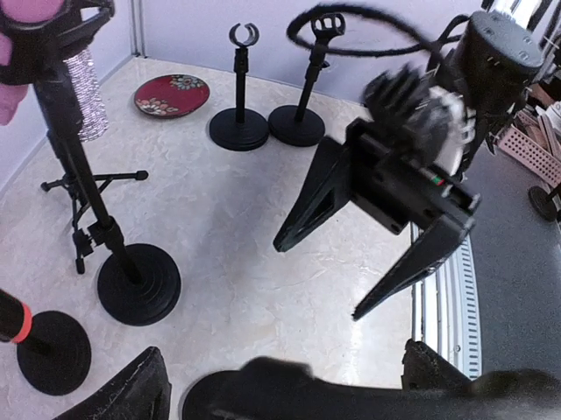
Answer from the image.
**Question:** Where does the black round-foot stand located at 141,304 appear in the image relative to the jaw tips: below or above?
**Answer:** Above.

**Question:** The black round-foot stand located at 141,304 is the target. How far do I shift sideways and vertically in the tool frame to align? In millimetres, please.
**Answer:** Left 171 mm / down 165 mm.

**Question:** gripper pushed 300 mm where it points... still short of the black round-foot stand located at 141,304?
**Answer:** No.

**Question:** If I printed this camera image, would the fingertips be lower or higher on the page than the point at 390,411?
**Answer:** Higher.

